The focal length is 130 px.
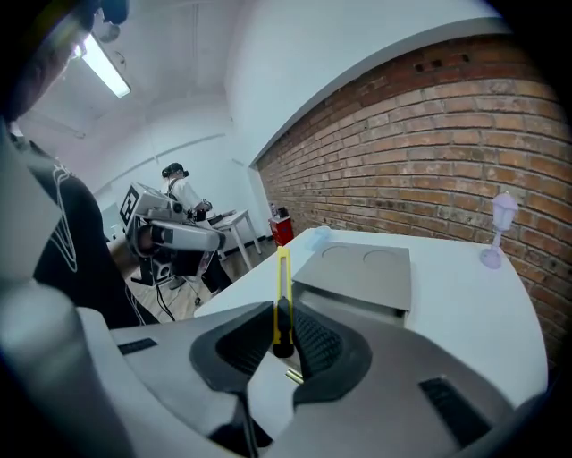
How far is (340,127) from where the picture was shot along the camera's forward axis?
2.066 feet

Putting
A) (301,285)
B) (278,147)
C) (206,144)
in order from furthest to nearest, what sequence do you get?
1. (206,144)
2. (278,147)
3. (301,285)

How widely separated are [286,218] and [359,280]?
1.51 meters

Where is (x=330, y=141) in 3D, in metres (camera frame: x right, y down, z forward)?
(0.274, -0.555, 0.737)

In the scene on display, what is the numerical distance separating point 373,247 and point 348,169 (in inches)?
23.28

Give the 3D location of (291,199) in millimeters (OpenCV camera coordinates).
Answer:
(59, -348, 1478)

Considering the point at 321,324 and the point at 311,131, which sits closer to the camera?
the point at 321,324

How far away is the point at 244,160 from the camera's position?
2.05 m

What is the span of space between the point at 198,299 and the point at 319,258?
5.664 feet

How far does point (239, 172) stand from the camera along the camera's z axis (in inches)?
82.02

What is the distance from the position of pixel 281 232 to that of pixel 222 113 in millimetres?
2223

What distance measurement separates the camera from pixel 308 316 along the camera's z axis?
3.12 inches

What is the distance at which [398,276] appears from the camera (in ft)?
0.68

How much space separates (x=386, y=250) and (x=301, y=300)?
0.767 ft

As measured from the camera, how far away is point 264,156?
165.9 cm

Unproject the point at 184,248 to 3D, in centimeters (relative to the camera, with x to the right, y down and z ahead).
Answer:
(-13.0, 2.3, 14.8)

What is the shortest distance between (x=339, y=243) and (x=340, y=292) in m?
0.18

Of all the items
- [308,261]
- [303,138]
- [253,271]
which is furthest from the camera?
[303,138]

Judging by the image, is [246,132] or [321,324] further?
[246,132]

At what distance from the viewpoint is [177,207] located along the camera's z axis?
194 millimetres

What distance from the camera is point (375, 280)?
0.22 meters

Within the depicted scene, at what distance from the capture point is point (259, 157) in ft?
5.72

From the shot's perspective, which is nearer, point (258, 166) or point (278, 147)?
point (278, 147)
